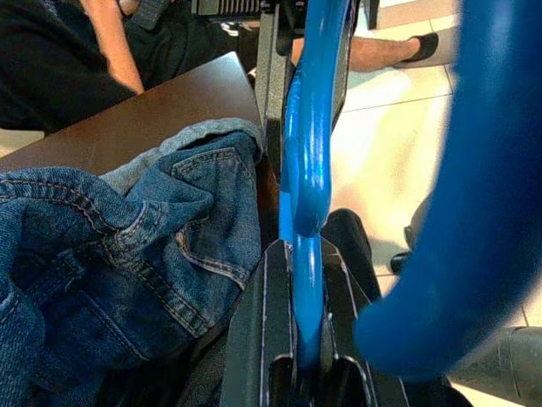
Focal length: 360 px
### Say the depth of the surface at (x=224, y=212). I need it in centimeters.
About 28.3 centimeters.

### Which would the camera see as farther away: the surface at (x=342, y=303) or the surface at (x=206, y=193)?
The surface at (x=206, y=193).

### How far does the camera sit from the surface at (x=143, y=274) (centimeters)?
About 23.6 centimeters.

